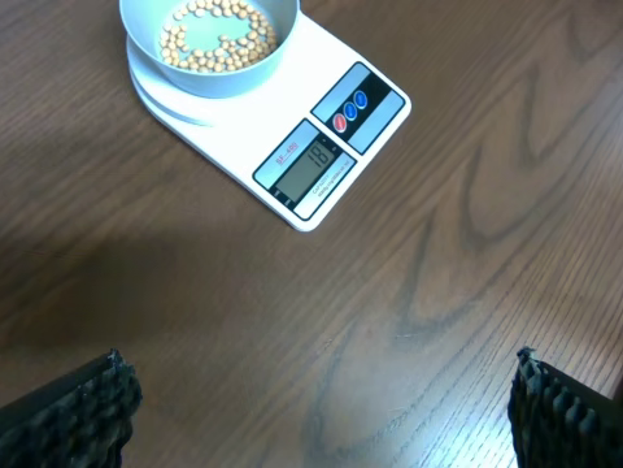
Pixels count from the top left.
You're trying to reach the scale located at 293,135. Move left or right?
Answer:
left
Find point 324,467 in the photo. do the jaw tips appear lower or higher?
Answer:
higher
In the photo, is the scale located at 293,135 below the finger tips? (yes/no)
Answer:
no
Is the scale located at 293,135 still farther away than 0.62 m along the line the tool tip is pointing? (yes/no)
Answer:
no
